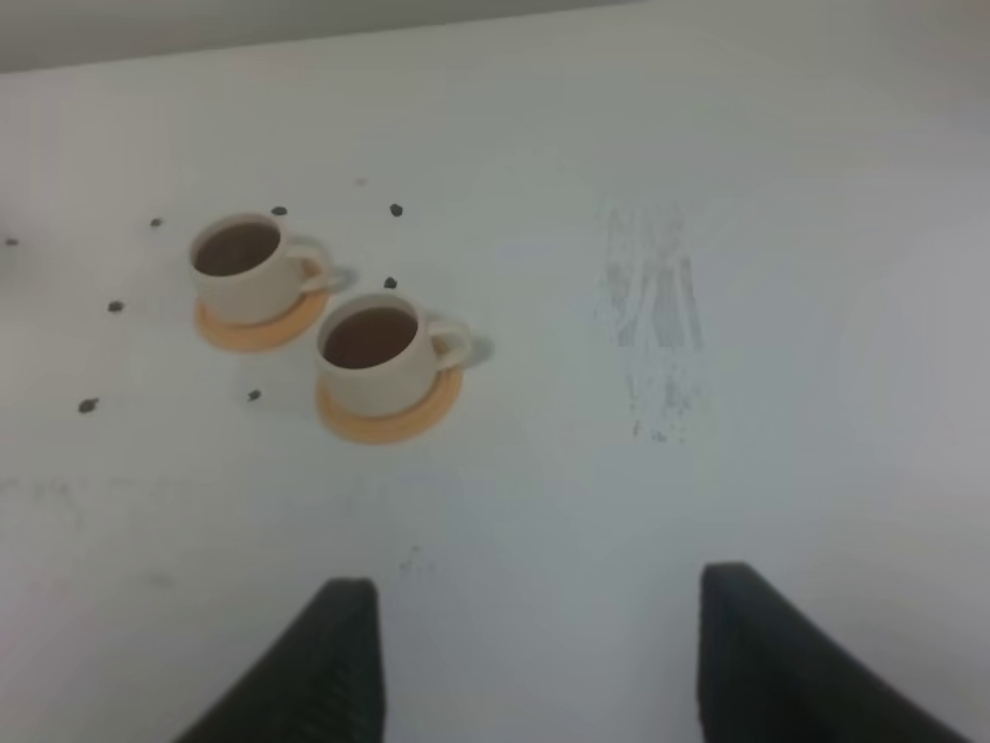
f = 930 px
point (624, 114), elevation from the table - 0.0 centimetres
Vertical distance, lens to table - 34.9 centimetres
